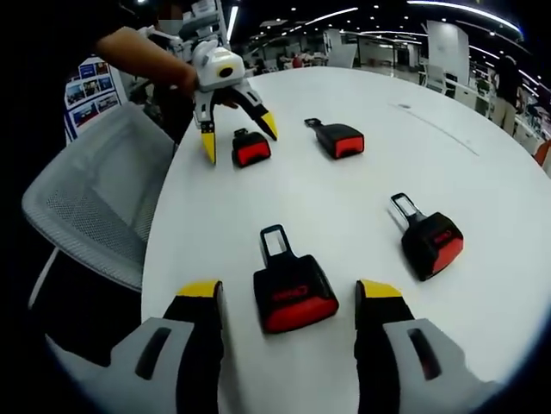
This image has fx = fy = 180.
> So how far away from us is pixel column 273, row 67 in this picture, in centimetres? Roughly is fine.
520 cm.
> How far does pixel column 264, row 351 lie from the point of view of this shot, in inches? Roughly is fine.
4 in.
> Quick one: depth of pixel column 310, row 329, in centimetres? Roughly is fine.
10 cm.
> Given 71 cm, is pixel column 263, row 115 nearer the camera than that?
Yes.
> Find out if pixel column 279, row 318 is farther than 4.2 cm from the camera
Yes.
